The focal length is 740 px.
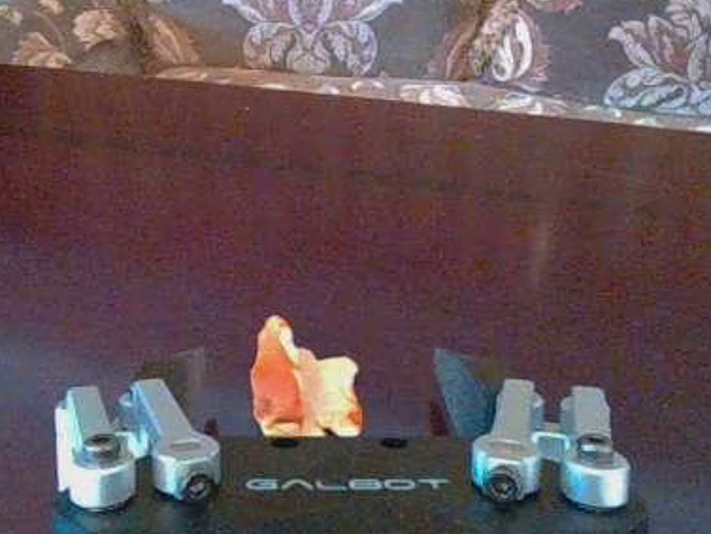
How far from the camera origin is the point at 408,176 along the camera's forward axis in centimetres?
32.0

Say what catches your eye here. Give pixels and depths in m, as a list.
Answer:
- tiny orange scrap (302, 383): 0.215 m

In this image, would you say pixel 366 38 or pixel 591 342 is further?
pixel 366 38

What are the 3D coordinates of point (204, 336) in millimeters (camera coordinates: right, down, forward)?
(-51, 23, 246)

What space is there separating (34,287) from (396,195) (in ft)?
0.484

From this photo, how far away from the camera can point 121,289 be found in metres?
0.264

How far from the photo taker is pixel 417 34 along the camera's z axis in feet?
4.114

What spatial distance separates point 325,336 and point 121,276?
8.3cm

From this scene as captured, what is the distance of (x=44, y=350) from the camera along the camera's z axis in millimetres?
241

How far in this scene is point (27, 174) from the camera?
32.3cm

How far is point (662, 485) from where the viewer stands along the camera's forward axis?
0.207 meters

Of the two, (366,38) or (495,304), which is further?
(366,38)

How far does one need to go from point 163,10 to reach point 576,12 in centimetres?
70.6

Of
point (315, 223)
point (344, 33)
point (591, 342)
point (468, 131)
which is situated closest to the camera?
point (591, 342)

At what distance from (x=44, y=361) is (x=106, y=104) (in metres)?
0.184

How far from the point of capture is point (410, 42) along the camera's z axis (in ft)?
4.130

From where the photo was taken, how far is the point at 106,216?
29.8cm

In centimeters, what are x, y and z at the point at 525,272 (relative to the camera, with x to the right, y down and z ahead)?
(6.0, 0.2, 27.2)
